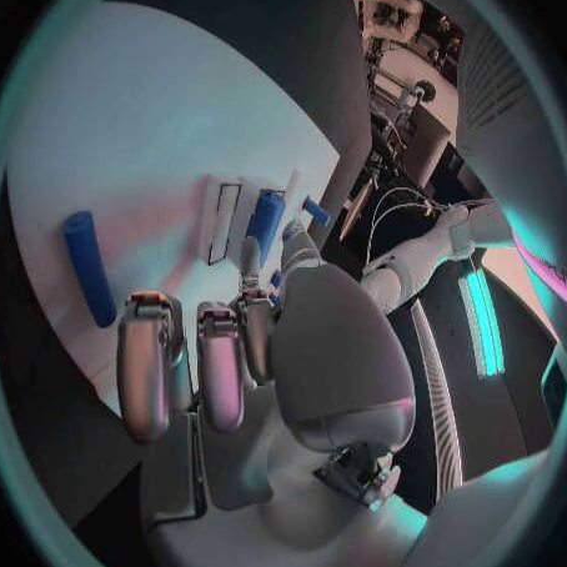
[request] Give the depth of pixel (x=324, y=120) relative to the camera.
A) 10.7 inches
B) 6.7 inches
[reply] B
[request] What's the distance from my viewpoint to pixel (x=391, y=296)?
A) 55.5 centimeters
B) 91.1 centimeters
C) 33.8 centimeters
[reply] C
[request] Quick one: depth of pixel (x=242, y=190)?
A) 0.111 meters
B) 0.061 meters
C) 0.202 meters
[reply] A
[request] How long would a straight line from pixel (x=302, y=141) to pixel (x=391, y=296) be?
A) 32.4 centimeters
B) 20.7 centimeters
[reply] A
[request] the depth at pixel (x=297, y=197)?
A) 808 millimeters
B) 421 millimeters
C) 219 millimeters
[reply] C
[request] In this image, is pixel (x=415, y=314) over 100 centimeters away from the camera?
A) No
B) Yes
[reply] B
